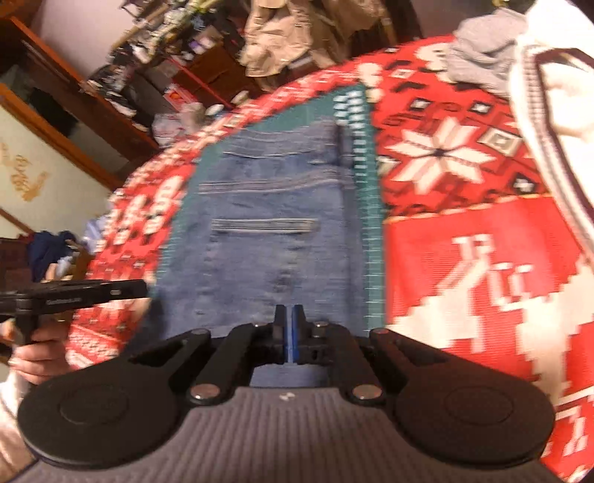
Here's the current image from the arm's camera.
1. How far off is the mat at pixel (371,207) from whoever took this picture?
About 203 mm.
2. The spot at (328,191): less than 300 mm from camera? (Y/N)
Y
3. What is the depth value of the spot at (241,319)?
About 203 mm from the camera.
